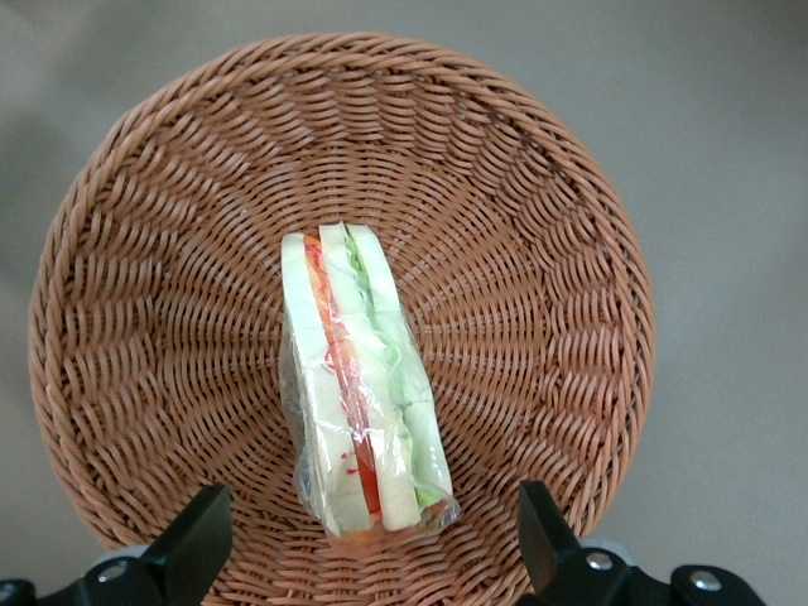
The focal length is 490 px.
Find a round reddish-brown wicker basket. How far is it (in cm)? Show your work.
Position in the image: (140, 254)
Edges: (30, 320), (653, 320)
Apparent size = 653 - 30 = 623 px
Actual size ≈ 29.2 cm
Distance = focal length * actual size / apparent size = 490 * 29.2 / 623 = 23.0 cm
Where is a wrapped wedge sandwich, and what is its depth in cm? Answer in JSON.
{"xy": [360, 385], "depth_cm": 19.0}
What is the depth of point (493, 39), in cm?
28.6
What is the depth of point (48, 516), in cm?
27.9
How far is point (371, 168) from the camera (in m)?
0.269
